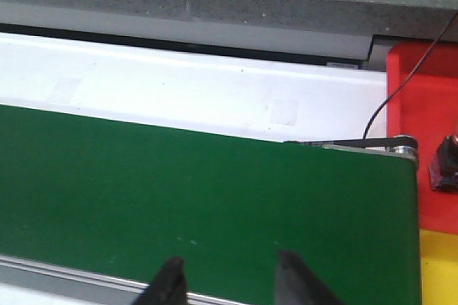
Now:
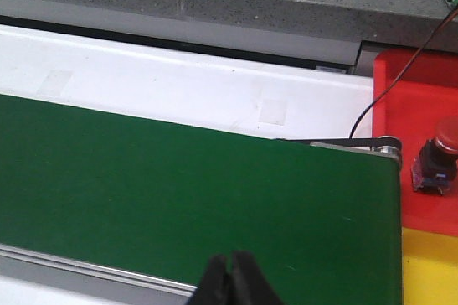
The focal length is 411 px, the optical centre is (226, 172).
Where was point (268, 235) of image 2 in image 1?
[280, 243]
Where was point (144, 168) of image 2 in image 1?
[153, 176]
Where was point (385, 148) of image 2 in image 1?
[401, 148]
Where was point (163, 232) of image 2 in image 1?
[174, 242]
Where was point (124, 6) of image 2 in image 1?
[129, 10]
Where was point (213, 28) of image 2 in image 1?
[220, 28]
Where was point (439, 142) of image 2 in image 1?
[457, 140]
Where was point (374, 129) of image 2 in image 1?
[389, 127]
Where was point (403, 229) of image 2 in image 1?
[421, 230]
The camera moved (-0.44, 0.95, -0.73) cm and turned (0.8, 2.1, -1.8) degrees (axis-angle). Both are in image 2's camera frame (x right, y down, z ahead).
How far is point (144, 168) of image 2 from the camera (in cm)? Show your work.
In image 1: (153, 176)
Lens distortion: small
With the camera's turn undone = (153, 176) rotated by (-0.8, -2.1, 1.8) degrees = (137, 179)
Disparity in y = 179 - 168 = 11 px
Pixels from centre = 179 - 172 = 7 px
Depth = (focal length * move down - pixels from centre * move ahead) / disparity = (411 * 0.95 - 7 * (-0.73)) / 11 = (390.45 - (-5.11)) / 11 = 395.56 / 11 = 36.0 cm
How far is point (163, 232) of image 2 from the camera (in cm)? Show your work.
In image 1: (174, 242)
Lens distortion: small
With the camera's turn undone = (174, 242) rotated by (-0.8, -2.1, 1.8) degrees = (156, 246)
Disparity in y = 246 - 232 = 14 px
Pixels from centre = 246 - 172 = 74 px
Depth = (focal length * move down - pixels from centre * move ahead) / disparity = (411 * 0.95 - 74 * (-0.73)) / 14 = (390.45 - (-54.02)) / 14 = 444.47 / 14 = 31.7 cm
